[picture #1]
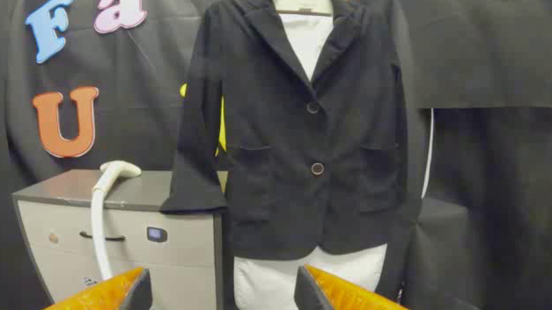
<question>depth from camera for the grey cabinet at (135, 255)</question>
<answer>About 51.5 cm.</answer>
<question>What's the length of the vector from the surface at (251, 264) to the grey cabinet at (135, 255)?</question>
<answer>About 25.5 cm.</answer>
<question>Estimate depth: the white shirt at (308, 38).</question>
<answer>About 52.3 cm.</answer>
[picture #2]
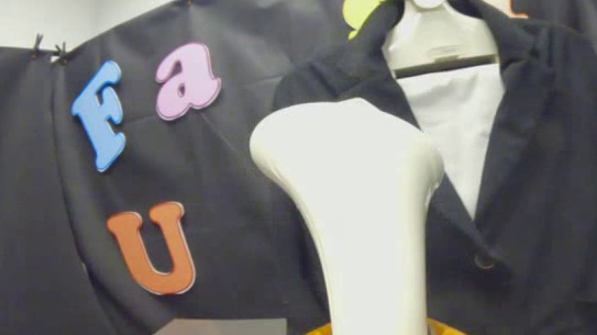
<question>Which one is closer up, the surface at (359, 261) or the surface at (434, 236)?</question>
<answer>The surface at (359, 261).</answer>
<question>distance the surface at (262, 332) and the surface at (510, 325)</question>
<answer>About 50.0 cm.</answer>
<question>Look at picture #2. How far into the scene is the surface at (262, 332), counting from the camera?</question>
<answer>About 63.5 cm.</answer>
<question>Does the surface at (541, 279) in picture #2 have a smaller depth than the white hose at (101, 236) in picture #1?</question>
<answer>Yes.</answer>
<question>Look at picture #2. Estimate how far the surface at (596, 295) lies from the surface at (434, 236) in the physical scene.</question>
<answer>About 20.1 cm.</answer>
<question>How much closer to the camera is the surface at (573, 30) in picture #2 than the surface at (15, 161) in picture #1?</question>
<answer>45.5 cm.</answer>
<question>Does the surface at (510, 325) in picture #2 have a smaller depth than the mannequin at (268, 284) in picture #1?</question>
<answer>Yes.</answer>
